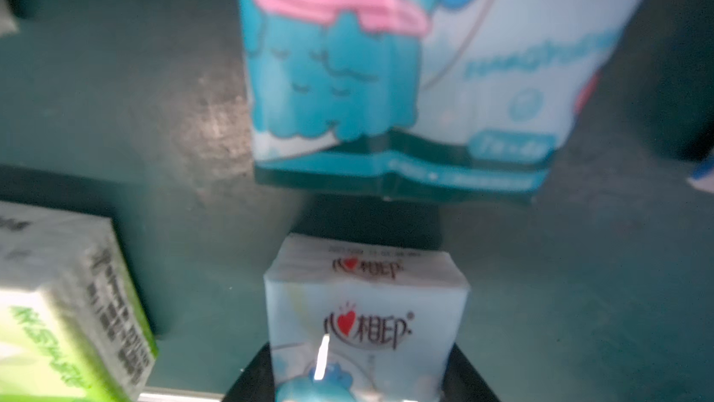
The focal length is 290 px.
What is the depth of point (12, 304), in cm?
6.9
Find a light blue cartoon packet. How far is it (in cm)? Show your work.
Position in the image: (364, 307)
Edge pixels: (272, 351), (449, 351)
Apparent size = 449 - 272 = 177 px
Actual size ≈ 4.7 cm
Depth = focal length × actual size / apparent size = 290 × 4.7 / 177 = 7.7 cm
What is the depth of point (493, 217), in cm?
8.7
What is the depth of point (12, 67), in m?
0.066
